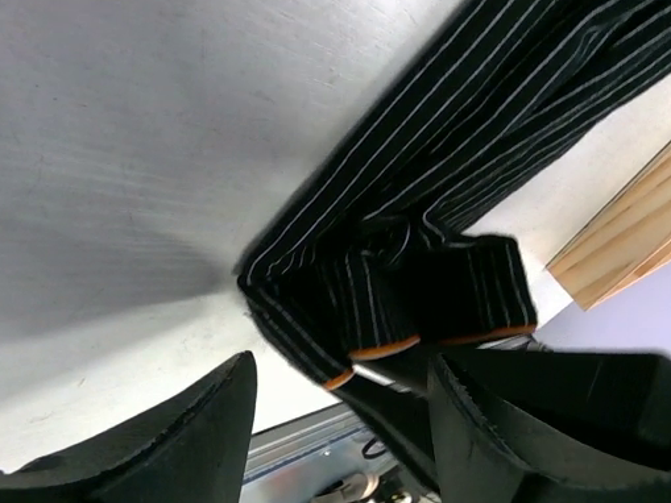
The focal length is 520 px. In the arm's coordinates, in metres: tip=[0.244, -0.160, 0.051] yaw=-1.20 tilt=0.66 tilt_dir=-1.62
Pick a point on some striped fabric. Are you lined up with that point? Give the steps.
Striped fabric: at (365, 270)
Where the gripper would land if lowered straight down: (289, 285)
Gap right in the picture ≈ 0.020 m
Gap up in the picture ≈ 0.007 m
Picture right, in the arm's axes = (cos(yaw), sin(yaw)) = (cos(-1.20), sin(-1.20)) = (0.362, -0.932)
Picture up, in the arm's axes = (-sin(yaw), cos(yaw)) = (0.932, 0.362)
Move = gap right × picture right + gap up × picture up = 0.020 × (0.362, -0.932) + 0.007 × (0.932, 0.362) = (0.014, -0.016) m
Target = tip + move = (0.244, -0.160) + (0.014, -0.016) = (0.258, -0.176) m
Length of the move = √(0.014² + (-0.016)²) = 0.021 m
Lined up (within 0.02 m)? 0.021 ≥ 0.02, so no
